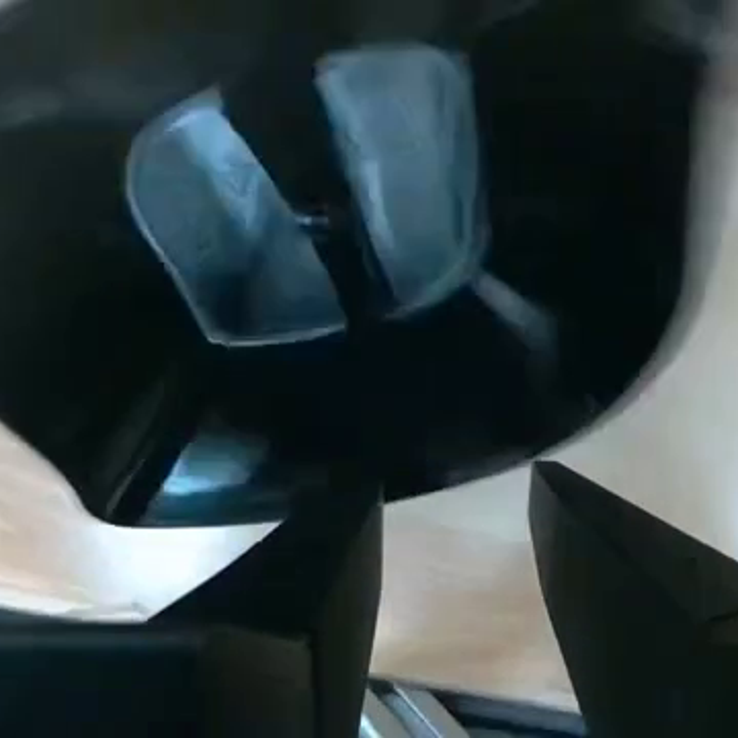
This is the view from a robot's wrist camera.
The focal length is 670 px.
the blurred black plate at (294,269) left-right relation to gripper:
Left.
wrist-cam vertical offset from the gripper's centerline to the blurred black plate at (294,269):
Up by 3 cm.
